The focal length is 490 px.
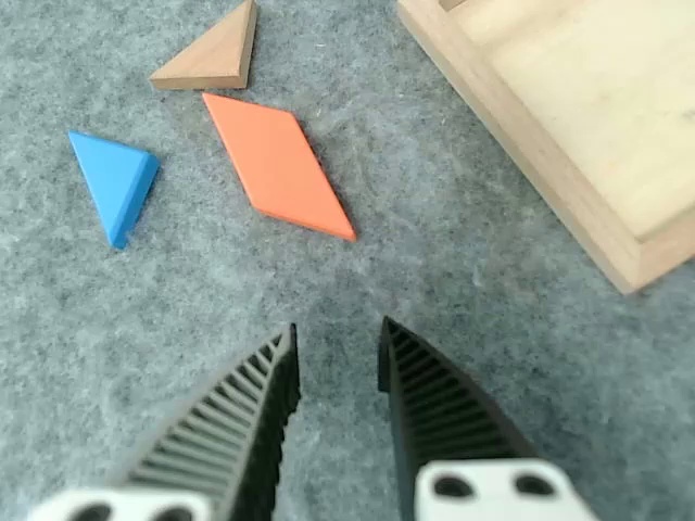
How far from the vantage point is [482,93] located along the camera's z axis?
0.517ft

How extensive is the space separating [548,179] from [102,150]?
15.4 centimetres

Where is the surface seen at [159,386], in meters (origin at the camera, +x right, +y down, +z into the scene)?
(-0.059, 0.044, 0.165)

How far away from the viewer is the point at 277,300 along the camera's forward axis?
165mm

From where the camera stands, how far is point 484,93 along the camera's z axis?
0.158m

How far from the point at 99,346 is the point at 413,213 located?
0.116 m

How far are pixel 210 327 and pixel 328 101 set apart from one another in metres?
0.090

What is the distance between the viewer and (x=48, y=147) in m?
0.191

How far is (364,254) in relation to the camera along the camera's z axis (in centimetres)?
16.3

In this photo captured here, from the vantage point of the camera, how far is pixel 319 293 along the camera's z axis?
0.163 metres

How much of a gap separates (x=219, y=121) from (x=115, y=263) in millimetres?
63

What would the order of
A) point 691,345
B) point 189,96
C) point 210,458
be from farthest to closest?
1. point 189,96
2. point 691,345
3. point 210,458

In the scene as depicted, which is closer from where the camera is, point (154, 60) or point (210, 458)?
point (210, 458)

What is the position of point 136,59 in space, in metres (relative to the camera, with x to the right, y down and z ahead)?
(-0.078, -0.077, 0.195)

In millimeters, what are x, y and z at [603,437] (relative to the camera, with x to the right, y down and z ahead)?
(77, 53, 144)

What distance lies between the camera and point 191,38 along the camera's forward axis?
193 millimetres

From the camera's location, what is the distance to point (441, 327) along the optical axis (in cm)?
15.5

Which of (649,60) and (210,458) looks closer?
(210,458)

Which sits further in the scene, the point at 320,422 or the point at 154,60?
the point at 154,60

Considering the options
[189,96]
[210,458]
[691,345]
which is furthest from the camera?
[189,96]

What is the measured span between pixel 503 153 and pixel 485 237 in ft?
0.096

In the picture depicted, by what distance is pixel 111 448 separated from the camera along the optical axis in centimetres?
16.3

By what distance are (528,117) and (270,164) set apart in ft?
0.278
